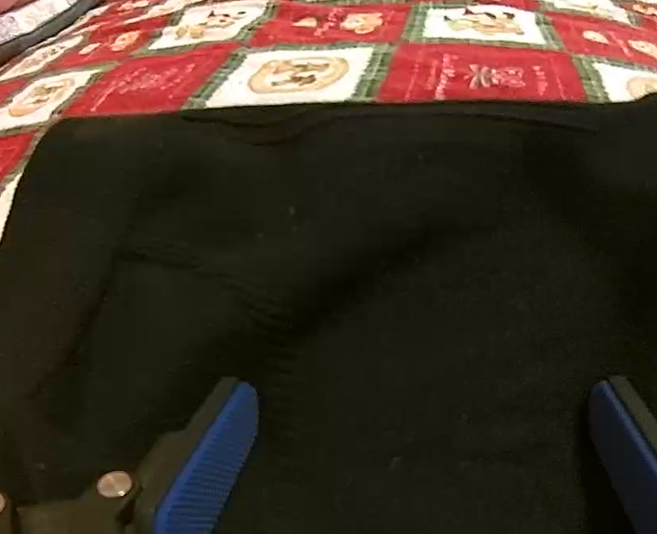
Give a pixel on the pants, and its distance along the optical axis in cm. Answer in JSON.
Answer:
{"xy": [434, 284], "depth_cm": 12.1}

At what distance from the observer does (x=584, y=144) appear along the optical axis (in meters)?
0.13

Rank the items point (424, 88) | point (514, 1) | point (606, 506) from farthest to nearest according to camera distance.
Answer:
point (514, 1)
point (424, 88)
point (606, 506)

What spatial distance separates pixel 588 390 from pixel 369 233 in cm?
6.8

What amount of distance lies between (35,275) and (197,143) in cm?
6.8

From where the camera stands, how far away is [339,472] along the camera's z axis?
0.10 meters

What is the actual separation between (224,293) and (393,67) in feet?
0.54

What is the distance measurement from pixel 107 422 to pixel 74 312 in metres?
0.04

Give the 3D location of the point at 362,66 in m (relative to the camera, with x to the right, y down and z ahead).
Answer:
(0.015, -0.104, 0.239)

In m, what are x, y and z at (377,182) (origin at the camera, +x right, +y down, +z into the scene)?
(0.013, -0.023, 0.134)

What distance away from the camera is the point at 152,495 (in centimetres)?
7.3

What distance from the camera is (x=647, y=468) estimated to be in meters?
0.07

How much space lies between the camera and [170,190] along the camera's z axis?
146mm

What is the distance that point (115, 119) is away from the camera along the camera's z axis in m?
0.17

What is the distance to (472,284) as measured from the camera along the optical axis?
11.9 centimetres

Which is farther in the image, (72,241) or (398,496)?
(72,241)

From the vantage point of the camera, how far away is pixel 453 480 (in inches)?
3.64

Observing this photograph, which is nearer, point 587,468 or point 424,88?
point 587,468

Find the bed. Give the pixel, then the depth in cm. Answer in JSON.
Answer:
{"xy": [474, 29], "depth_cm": 27.2}
